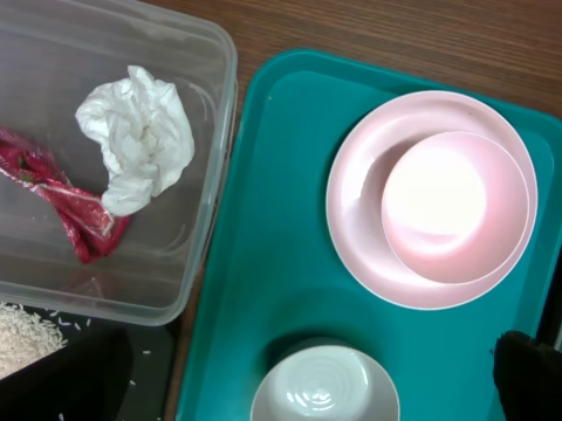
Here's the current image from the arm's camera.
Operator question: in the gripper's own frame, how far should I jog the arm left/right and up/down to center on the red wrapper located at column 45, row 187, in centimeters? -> left 19.6; down 3.3
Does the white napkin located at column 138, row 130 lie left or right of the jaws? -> left
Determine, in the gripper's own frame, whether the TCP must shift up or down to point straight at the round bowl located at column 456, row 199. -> down
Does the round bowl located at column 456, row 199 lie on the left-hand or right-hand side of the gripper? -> right
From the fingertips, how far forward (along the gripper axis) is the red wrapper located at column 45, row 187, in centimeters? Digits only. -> 18.2
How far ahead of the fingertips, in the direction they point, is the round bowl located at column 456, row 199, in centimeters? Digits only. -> 24.0
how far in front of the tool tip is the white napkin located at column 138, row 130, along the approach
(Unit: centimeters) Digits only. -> 19.3
